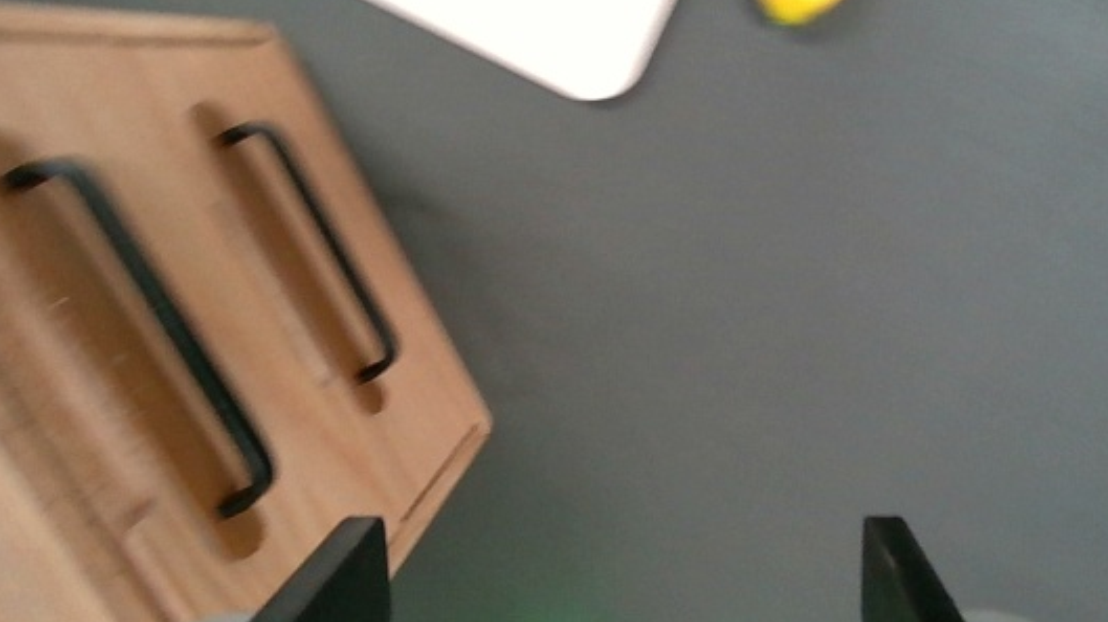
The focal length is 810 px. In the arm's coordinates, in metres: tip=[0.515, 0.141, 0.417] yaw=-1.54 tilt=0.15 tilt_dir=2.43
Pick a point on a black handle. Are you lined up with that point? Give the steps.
Black handle: pixel (40, 170)
Spot straight below the gripper: (718, 184)
Gap right in the picture ≈ -0.277 m
Gap up in the picture ≈ 0.048 m
Picture right, in the arm's axes = (cos(yaw), sin(yaw)) = (cos(-1.54), sin(-1.54)) = (0.031, -1.000)
Picture up, in the arm's axes = (-sin(yaw), cos(yaw)) = (1.000, 0.031)
Move = gap right × picture right + gap up × picture up = -0.277 × (0.031, -1.000) + 0.048 × (1.000, 0.031) = (0.039, 0.278) m
Target = tip + move = (0.515, 0.141) + (0.039, 0.278) = (0.554, 0.419) m
Distance to move = √(0.039² + 0.278²) = 0.281 m
Lined up (within 0.02 m)? 0.281 ≥ 0.02, so no
